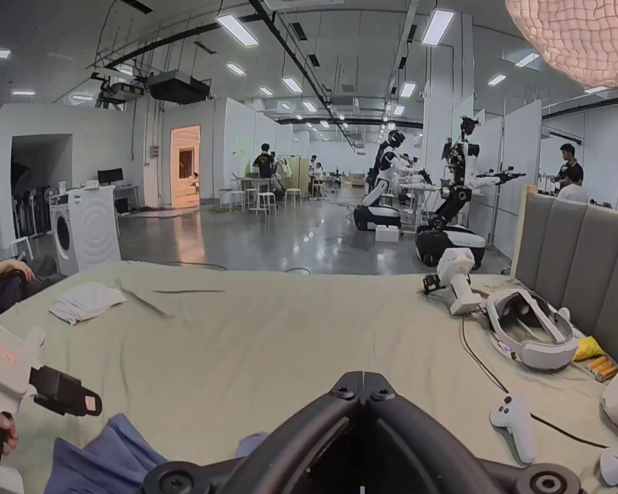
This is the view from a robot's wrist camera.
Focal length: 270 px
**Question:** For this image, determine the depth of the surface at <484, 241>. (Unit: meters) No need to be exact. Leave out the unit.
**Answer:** 2.3

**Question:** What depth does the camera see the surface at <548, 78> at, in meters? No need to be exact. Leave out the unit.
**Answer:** 4.2

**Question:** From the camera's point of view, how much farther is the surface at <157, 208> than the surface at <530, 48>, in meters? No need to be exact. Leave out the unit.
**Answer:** 3.1

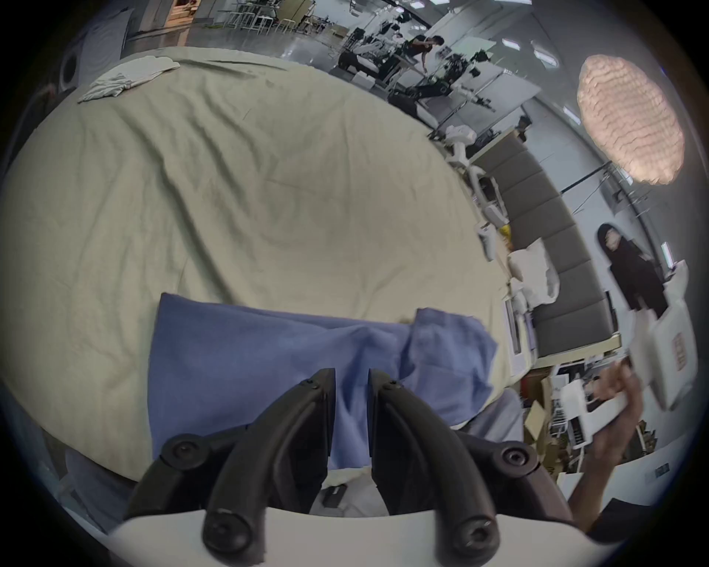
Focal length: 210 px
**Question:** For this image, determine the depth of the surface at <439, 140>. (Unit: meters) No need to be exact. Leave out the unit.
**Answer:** 0.8

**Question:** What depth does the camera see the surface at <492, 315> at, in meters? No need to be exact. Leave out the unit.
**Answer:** 0.4

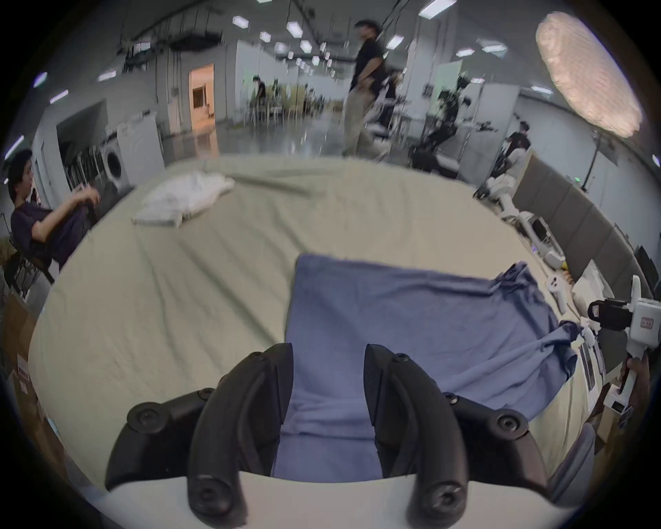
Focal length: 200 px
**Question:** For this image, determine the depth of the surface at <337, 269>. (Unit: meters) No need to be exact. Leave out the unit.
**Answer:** 0.3

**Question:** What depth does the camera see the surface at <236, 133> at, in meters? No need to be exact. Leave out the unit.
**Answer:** 3.5

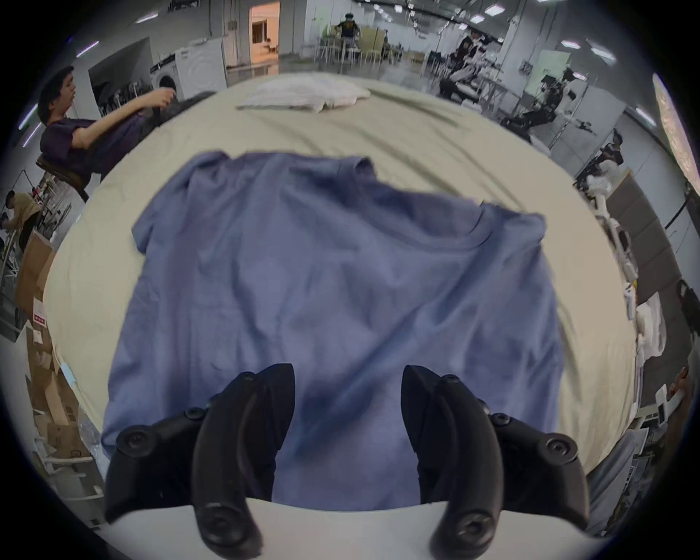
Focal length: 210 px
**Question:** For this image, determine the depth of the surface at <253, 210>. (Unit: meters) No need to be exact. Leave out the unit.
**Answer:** 0.2

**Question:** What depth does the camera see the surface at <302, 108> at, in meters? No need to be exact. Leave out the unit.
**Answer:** 0.3

